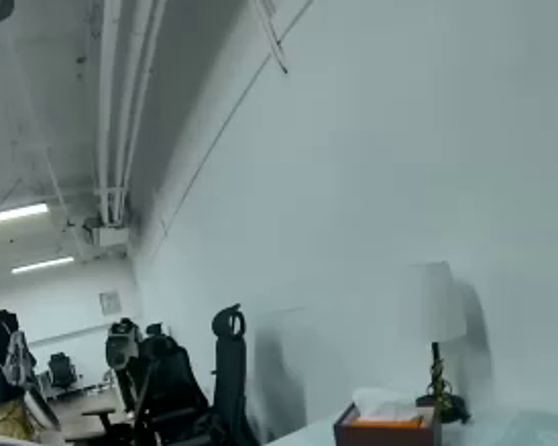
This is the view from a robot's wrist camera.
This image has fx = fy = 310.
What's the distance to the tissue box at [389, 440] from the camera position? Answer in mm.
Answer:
~472 millimetres
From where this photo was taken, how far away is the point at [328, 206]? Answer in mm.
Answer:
~1179 millimetres
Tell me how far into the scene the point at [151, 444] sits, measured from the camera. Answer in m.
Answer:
~1.326 metres
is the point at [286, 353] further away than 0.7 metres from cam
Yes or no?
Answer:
yes
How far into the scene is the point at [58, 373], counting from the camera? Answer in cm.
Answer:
~383.9 centimetres
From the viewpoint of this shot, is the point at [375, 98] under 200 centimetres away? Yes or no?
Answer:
yes
